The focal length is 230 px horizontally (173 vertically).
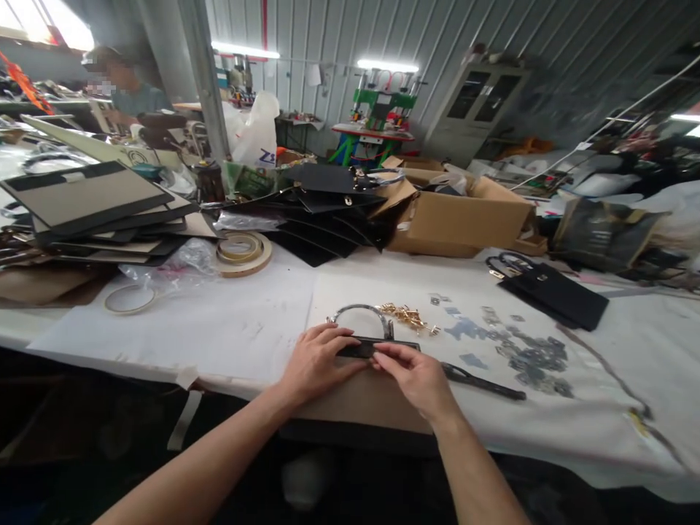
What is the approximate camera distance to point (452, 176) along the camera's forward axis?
88.0cm

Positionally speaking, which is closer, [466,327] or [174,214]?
[174,214]

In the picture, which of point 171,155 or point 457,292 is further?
point 171,155

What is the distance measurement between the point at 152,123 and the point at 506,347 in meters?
1.415

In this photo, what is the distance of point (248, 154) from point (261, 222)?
0.393m

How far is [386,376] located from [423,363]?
0.273 ft

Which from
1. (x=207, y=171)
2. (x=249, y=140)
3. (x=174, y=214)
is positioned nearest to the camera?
(x=174, y=214)

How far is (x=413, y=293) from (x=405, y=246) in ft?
0.633

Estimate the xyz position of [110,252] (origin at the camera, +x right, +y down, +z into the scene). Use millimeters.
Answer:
(-495, -27, 401)

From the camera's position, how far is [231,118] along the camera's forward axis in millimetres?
716

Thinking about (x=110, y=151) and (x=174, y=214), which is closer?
(x=174, y=214)

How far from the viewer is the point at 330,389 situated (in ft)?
1.119

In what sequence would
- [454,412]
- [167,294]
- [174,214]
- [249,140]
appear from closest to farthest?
[454,412] < [167,294] < [174,214] < [249,140]

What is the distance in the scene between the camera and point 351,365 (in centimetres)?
37.7

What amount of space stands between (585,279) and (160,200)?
1327 millimetres

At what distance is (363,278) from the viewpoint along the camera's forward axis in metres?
0.629

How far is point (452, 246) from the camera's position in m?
0.749

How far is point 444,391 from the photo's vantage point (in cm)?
33.5

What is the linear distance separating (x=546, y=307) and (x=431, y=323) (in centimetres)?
38.1

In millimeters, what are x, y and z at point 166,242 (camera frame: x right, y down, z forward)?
(-419, -61, 463)

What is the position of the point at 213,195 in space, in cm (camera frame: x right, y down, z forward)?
(-48.6, -31.8, 74.8)

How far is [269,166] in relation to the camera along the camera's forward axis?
836 mm

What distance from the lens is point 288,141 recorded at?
13.828 ft
